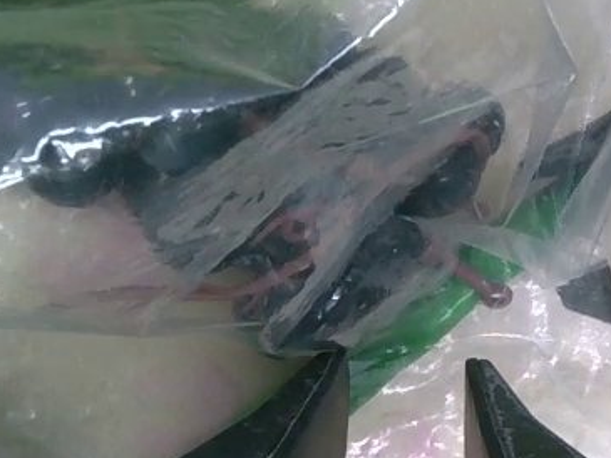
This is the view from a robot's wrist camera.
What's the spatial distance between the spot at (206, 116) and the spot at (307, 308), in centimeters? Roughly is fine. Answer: 5 centimeters
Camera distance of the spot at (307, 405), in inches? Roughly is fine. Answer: 4 inches
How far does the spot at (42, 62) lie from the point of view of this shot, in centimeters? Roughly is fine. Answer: 14 centimeters
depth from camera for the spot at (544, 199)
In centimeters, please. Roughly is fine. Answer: 17 centimeters
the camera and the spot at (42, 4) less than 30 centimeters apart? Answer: yep
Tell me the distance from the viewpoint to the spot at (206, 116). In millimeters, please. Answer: 145 millimeters
